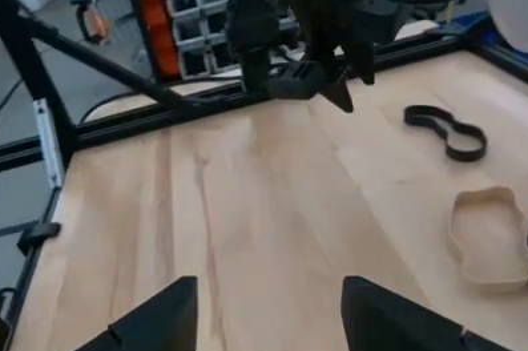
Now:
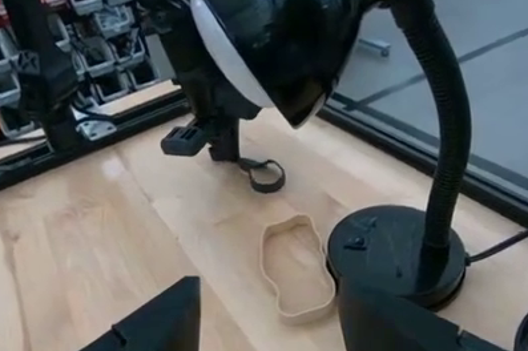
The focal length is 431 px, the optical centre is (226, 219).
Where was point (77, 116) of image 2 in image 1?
[273, 60]
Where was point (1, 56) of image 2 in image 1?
[194, 4]
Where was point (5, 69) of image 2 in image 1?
[195, 17]
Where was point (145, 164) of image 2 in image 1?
[332, 114]
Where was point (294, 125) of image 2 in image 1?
out of view
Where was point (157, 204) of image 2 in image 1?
[341, 153]
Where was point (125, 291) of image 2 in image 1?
[303, 226]
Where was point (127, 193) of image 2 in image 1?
[311, 138]
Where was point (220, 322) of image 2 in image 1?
[396, 272]
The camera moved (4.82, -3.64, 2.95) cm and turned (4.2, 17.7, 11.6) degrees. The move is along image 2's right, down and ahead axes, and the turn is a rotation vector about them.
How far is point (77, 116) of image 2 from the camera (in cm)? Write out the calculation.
In image 1: (273, 60)
Lens distortion: small
Without the rotation = (273, 60) rotated by (-4.2, -17.7, -11.6) degrees = (110, 99)
Parallax in x = 110 - 77 = 33 px
Pixels from centre = 110 - 226 = -116 px
Depth = (focal length * move right - pixels from centre * move ahead) / parallax = (431 * 4.82 - (-116) * 2.95) / 33 = (2077.42 - (-342.2)) / 33 = 2419.62 / 33 = 73.3 cm
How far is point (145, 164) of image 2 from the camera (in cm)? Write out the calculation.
In image 1: (332, 114)
Lens distortion: small
Without the rotation = (332, 114) rotated by (-4.2, -17.7, -11.6) degrees = (178, 144)
Parallax in x = 178 - 145 = 33 px
Pixels from centre = 178 - 226 = -48 px
Depth = (focal length * move right - pixels from centre * move ahead) / parallax = (431 * 4.82 - (-48) * 2.95) / 33 = (2077.42 - (-141.6)) / 33 = 2219.02 / 33 = 67.2 cm
